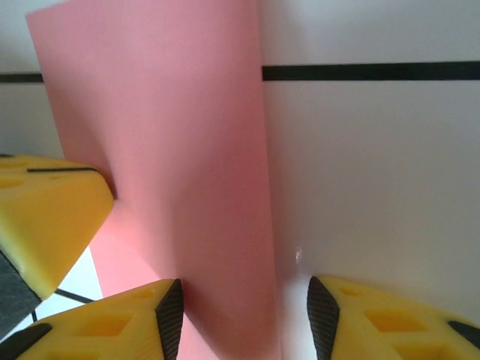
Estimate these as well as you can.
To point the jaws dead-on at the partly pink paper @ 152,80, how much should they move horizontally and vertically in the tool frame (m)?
Left: 0.030m; up: 0.060m
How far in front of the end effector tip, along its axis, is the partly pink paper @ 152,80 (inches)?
Approx. 1.2in
